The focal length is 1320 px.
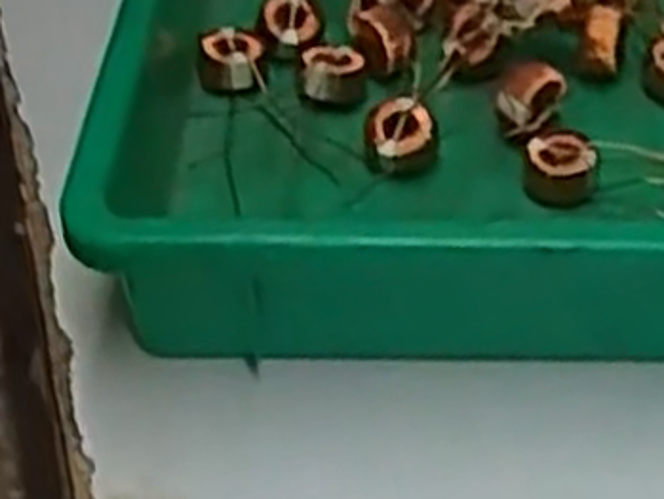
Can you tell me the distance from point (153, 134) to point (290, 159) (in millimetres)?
52

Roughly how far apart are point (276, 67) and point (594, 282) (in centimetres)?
17.2

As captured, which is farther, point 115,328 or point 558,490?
point 115,328

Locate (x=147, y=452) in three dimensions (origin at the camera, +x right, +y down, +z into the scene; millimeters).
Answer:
(-50, 54, 365)

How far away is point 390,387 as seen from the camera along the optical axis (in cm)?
37.9

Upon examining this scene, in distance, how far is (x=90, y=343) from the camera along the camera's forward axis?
39.6 cm

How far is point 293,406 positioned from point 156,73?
0.15m

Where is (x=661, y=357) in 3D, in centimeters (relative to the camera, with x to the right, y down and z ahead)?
(9.4, 3.1, 37.8)

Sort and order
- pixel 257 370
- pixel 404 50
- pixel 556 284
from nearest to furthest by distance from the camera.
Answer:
pixel 556 284, pixel 257 370, pixel 404 50

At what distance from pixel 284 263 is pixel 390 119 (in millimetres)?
104

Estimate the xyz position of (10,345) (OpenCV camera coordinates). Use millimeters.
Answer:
(-316, 93, 1329)

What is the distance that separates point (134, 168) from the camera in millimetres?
458

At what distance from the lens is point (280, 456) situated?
36.1 cm

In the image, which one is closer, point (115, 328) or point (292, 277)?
point (292, 277)

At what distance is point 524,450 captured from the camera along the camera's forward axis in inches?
14.00

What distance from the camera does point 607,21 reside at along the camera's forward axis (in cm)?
45.4

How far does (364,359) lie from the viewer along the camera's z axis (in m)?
0.38

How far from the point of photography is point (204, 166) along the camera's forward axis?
443 millimetres

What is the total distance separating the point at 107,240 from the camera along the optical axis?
337mm

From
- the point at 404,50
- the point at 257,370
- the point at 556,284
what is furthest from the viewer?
the point at 404,50

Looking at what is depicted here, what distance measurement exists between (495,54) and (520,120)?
36mm

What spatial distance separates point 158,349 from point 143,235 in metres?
0.06

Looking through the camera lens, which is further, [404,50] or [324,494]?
[404,50]
